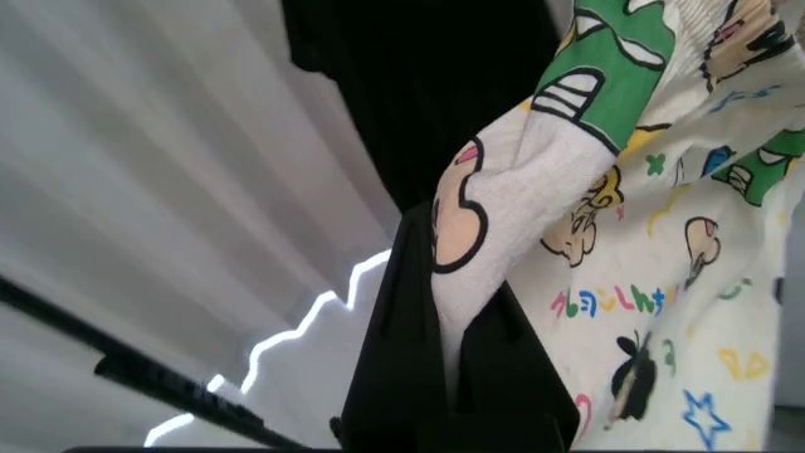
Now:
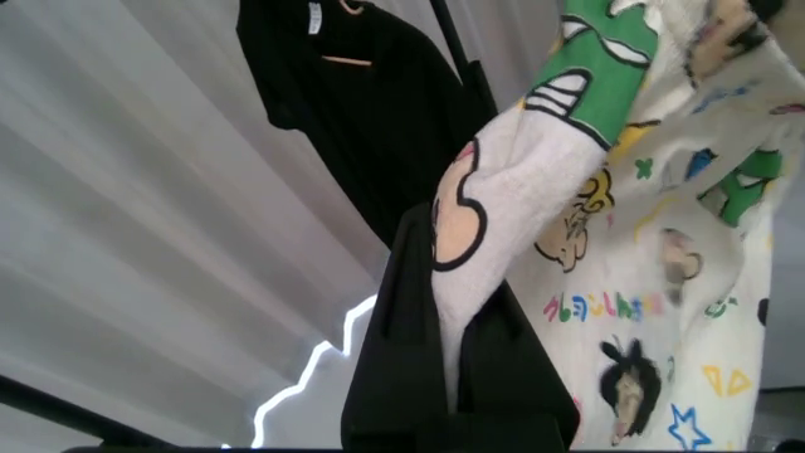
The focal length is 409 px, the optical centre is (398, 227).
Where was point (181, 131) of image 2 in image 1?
[208, 51]
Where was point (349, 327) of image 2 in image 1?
[355, 281]
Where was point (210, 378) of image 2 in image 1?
[212, 310]
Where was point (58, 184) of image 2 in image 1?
[75, 90]
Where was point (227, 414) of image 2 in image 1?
[224, 347]
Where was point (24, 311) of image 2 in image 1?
[33, 219]
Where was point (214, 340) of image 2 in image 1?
[220, 274]
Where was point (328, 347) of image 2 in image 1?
[332, 298]
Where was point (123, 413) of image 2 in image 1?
[125, 333]
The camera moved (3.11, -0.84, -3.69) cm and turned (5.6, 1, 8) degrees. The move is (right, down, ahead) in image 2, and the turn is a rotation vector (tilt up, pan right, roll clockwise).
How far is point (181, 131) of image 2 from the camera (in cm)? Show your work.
Same point in image 1: (208, 51)
Lens distortion: small
Without the rotation = (208, 51) rotated by (-5.6, -1, -8) degrees = (186, 123)
Disparity in y = 123 - 131 = -8 px, too small to triangulate
Depth ≈ 84.2 cm
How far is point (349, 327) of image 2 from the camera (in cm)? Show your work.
Same point in image 1: (355, 281)
Lens distortion: small
Without the rotation = (355, 281) rotated by (-5.6, -1, -8) degrees = (358, 328)
Disparity in x = 358 - 349 = 9 px, too small to triangulate
Depth ≈ 131.0 cm
